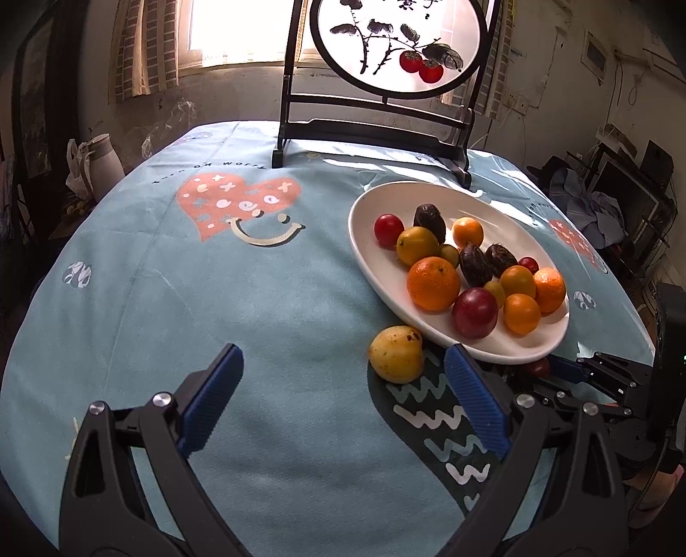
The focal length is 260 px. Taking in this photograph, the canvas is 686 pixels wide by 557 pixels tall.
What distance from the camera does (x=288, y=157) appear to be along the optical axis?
40.8cm

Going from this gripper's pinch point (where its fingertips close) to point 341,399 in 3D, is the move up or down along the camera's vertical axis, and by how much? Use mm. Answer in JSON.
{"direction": "down", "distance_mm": 48}

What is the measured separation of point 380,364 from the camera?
0.520 ft

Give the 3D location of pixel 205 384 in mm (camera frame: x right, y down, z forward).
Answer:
(-49, 40, 79)

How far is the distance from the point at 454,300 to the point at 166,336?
8.77 inches

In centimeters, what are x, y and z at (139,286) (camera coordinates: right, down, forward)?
(-17.6, 1.3, 17.8)

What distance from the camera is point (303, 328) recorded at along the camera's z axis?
0.19 metres

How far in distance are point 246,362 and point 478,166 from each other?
627 millimetres

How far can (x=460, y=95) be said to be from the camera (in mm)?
708

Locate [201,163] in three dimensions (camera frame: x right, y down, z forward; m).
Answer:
(-0.223, -0.171, 0.348)

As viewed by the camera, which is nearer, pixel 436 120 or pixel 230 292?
pixel 230 292

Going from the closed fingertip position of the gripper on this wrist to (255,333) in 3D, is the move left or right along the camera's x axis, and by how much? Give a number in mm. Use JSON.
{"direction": "left", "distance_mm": 62}

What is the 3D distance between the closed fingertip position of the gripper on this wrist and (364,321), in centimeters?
7.2

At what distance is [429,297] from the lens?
194 mm

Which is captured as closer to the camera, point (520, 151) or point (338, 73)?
point (338, 73)

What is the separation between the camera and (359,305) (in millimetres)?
211

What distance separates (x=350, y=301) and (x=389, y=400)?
3.34 inches

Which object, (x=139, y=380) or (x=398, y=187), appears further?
(x=398, y=187)

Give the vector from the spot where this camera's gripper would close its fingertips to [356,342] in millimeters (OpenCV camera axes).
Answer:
(10, 17, 56)

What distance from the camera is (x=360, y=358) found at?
0.590ft

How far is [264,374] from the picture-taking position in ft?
0.52

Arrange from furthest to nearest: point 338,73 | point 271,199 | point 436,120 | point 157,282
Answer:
point 436,120 > point 338,73 > point 271,199 > point 157,282

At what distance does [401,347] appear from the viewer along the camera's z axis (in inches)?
6.15

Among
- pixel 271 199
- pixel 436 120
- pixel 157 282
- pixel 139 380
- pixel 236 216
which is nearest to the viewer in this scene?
pixel 139 380

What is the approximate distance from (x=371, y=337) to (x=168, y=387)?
152 mm

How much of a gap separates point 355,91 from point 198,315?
3.394 ft

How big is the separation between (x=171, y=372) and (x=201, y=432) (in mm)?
103
